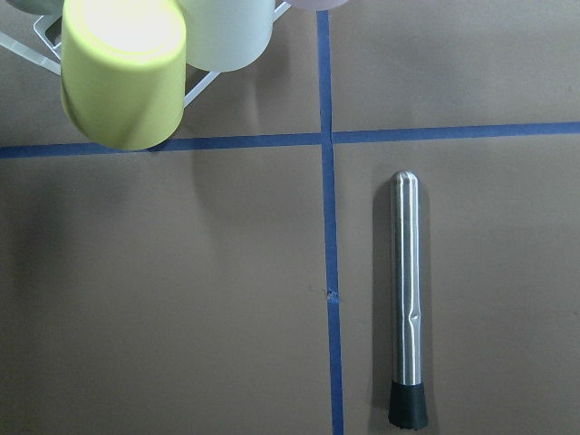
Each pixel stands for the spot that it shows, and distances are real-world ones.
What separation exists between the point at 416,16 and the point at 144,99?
24.3 centimetres

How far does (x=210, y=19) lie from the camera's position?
8.87 inches

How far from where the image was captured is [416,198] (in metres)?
0.341

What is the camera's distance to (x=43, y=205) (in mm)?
356

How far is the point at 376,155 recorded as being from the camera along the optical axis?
353 millimetres

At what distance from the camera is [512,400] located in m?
0.360

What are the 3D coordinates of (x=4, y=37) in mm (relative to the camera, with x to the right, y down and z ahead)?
(-174, -111, 255)

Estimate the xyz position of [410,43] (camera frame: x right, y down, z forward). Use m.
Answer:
(0.099, -0.147, 0.349)

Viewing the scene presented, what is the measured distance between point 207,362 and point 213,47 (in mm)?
251

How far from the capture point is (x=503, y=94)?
0.350 m

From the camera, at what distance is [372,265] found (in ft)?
1.169

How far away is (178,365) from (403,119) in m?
0.282

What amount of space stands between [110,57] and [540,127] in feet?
1.085

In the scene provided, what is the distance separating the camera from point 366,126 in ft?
1.154

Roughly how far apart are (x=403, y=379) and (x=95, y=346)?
260 mm

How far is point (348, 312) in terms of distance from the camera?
0.358 meters

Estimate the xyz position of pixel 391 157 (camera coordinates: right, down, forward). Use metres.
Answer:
(0.084, -0.052, 0.353)

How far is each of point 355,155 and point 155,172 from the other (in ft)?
0.553
